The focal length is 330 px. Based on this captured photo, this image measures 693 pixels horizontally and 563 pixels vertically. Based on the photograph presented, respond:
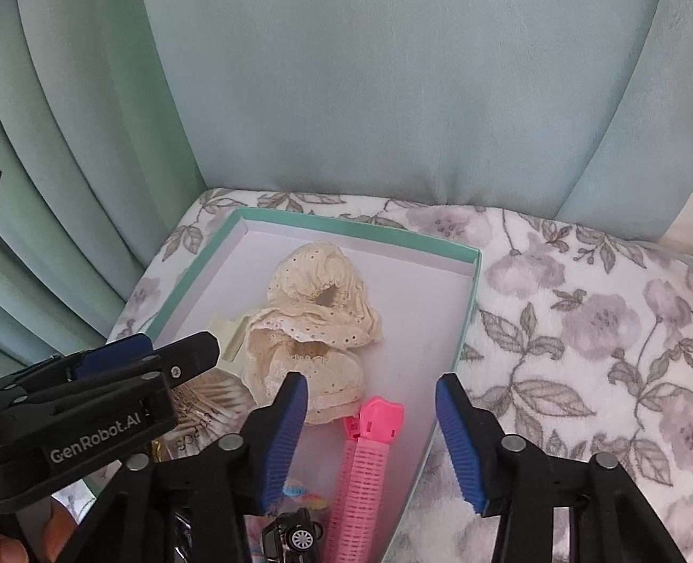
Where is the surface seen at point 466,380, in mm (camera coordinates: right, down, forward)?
(78, 65, 196)

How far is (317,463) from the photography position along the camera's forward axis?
7.13 inches

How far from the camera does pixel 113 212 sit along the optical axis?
0.271 m

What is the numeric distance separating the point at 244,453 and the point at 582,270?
0.900 ft

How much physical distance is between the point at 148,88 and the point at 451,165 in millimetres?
303

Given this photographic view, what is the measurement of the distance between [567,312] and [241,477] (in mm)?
239

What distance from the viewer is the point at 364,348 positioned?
222mm

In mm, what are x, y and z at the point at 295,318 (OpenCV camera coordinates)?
(-29, 21, 185)

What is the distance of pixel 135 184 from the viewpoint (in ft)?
0.928

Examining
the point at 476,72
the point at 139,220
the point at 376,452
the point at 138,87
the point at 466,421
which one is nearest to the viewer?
the point at 466,421

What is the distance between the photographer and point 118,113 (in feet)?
0.745

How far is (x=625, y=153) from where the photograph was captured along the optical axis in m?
0.165

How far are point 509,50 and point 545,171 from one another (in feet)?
0.353

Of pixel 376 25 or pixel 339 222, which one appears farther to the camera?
pixel 339 222

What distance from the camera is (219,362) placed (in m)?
0.206

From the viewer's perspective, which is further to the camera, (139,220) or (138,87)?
(139,220)

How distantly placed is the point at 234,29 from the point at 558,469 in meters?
0.307

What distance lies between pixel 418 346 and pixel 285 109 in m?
0.219

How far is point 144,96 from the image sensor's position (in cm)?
24.4

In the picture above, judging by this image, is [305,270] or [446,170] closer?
[305,270]

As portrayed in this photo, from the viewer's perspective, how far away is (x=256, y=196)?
0.350 m

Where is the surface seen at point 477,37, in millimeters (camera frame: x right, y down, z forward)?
(79, -157, 153)

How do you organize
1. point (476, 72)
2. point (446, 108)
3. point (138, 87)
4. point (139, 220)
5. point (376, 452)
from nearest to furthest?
point (376, 452) → point (476, 72) → point (446, 108) → point (138, 87) → point (139, 220)
